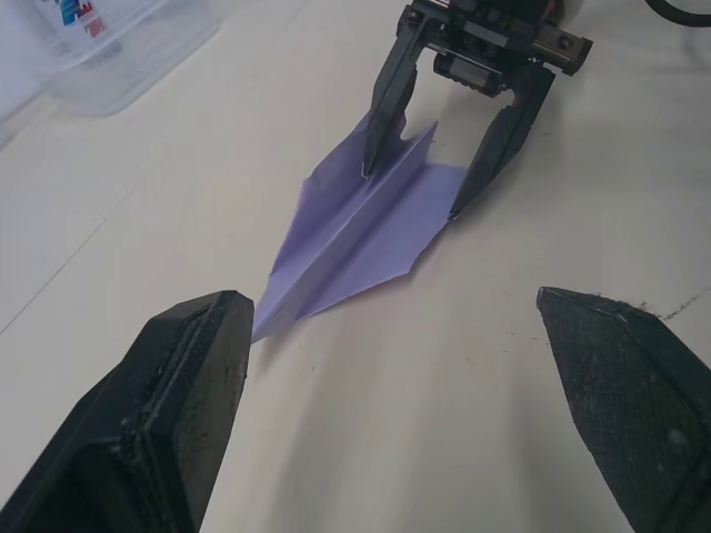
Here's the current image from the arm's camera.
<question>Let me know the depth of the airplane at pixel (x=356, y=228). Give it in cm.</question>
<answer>22.1 centimetres or so.</answer>
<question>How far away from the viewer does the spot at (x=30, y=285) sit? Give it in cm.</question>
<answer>It's 30.0 centimetres away.</answer>
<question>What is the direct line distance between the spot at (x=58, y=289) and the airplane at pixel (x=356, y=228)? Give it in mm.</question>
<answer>Roughly 209 millimetres.</answer>
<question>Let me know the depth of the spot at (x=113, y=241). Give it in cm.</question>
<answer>The camera is 29.7 centimetres from the spot at (x=113, y=241).</answer>
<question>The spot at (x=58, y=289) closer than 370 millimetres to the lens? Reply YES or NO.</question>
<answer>YES.</answer>
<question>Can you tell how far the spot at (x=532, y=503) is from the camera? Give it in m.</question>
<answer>It's about 0.123 metres away.</answer>
